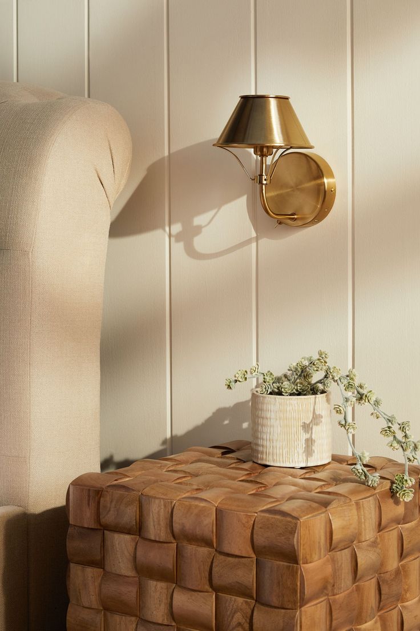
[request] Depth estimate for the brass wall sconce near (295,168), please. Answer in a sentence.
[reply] The camera is separated from the brass wall sconce near (295,168) by 1.90 meters.
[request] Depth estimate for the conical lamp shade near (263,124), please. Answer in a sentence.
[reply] The camera is separated from the conical lamp shade near (263,124) by 1.79 meters.
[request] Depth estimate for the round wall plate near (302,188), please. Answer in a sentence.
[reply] The camera is separated from the round wall plate near (302,188) by 1.89 meters.
